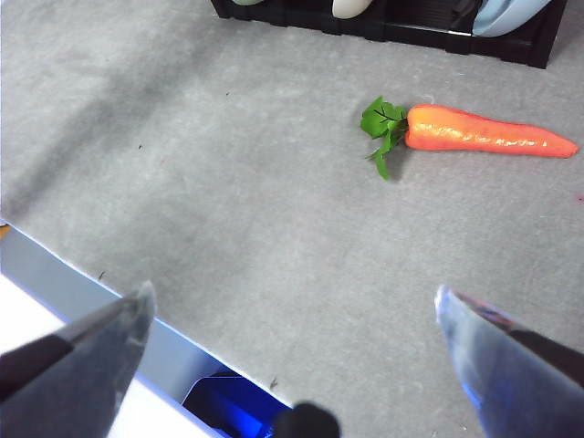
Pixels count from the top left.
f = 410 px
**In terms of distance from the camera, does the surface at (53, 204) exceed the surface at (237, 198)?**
yes

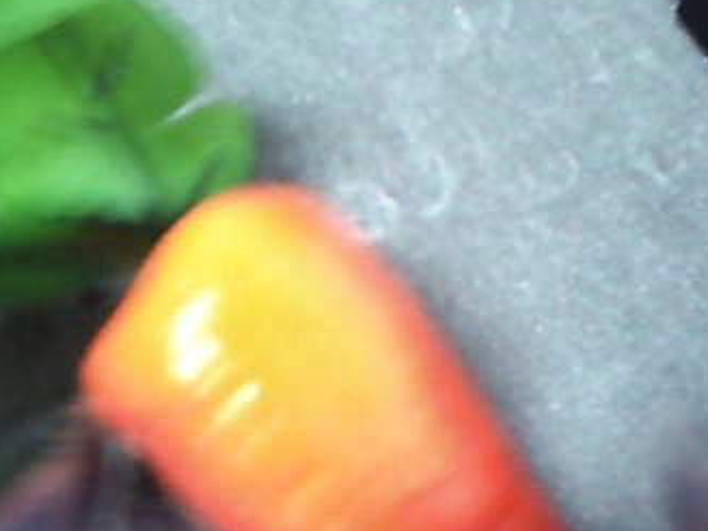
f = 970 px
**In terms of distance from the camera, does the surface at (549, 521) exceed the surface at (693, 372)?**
no

